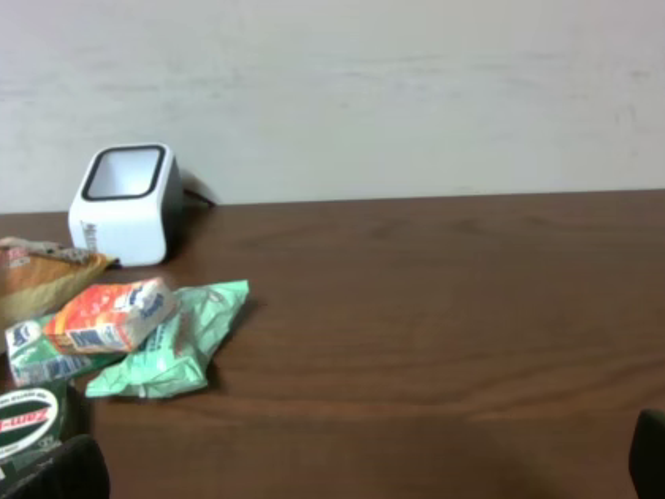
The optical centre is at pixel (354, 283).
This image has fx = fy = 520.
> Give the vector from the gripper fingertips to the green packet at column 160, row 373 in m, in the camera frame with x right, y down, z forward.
(-0.123, 0.022, 0.230)
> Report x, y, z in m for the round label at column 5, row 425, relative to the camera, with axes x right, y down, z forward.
(-0.206, 0.084, 0.300)
